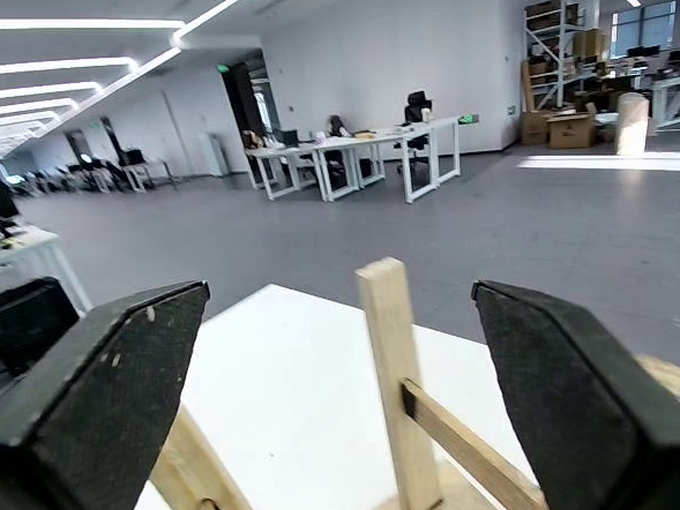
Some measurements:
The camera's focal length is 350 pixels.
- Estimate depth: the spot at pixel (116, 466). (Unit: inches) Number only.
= 2.4
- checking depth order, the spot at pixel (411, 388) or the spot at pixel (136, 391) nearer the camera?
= spot at pixel (136, 391)
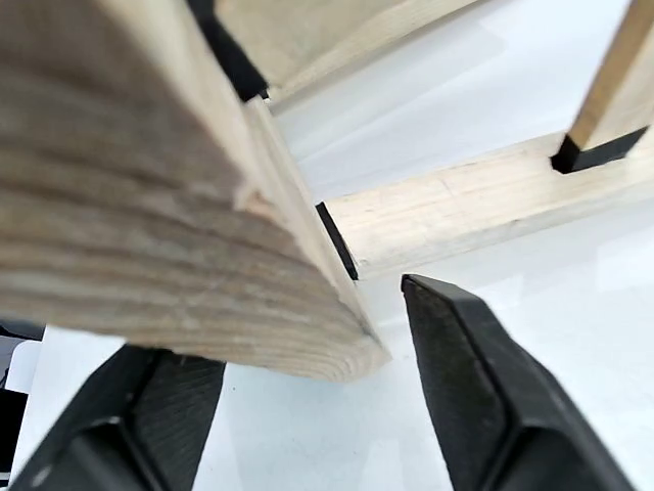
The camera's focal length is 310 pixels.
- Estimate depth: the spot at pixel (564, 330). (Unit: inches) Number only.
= 4.8
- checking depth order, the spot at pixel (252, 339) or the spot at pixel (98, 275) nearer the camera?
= spot at pixel (98, 275)
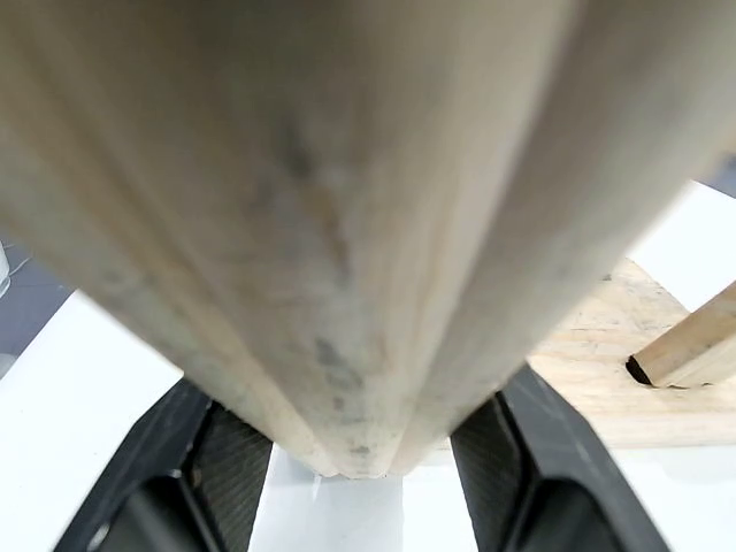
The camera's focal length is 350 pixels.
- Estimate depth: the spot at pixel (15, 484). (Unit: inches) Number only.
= 6.1
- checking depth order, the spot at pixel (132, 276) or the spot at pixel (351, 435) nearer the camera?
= spot at pixel (132, 276)
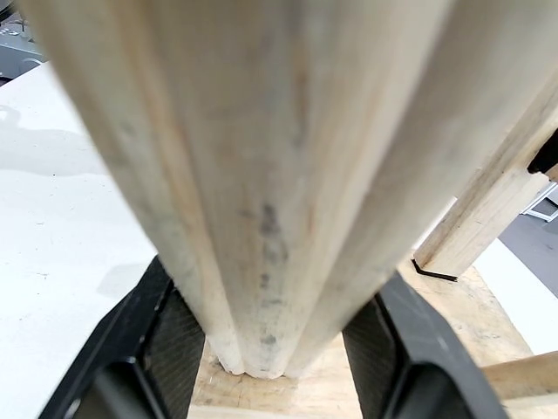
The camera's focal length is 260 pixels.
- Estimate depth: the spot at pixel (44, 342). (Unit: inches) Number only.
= 4.7
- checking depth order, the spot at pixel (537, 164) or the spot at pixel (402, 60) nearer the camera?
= spot at pixel (402, 60)
